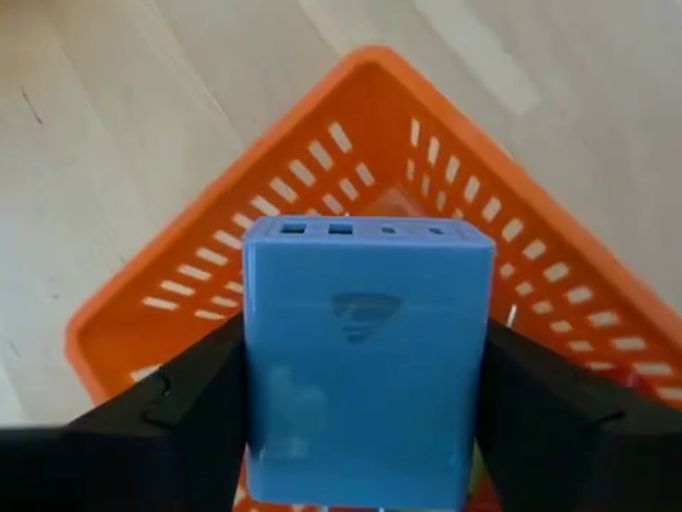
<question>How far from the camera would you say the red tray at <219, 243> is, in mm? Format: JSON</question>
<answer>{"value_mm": 126}</answer>
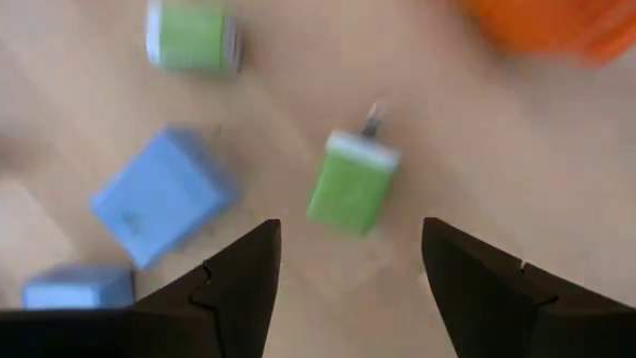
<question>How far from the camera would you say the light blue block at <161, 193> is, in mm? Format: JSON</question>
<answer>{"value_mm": 159}</answer>
